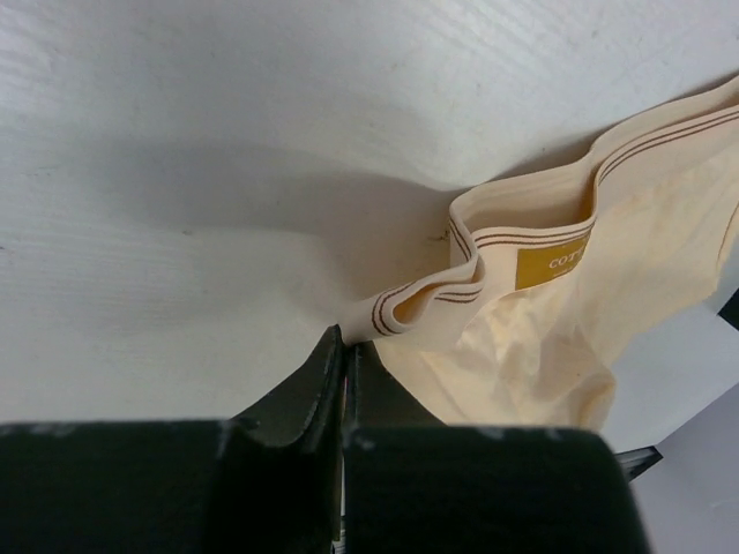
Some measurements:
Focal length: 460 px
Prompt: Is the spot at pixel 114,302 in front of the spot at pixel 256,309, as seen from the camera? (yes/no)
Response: yes

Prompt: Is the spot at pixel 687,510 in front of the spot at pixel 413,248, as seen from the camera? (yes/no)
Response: no

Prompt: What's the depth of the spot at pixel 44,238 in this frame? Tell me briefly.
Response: About 13.6 cm.

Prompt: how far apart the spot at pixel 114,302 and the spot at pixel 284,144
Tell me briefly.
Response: Roughly 8.4 cm in a straight line.

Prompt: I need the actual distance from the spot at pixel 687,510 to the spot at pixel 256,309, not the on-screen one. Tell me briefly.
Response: About 88.8 cm apart.

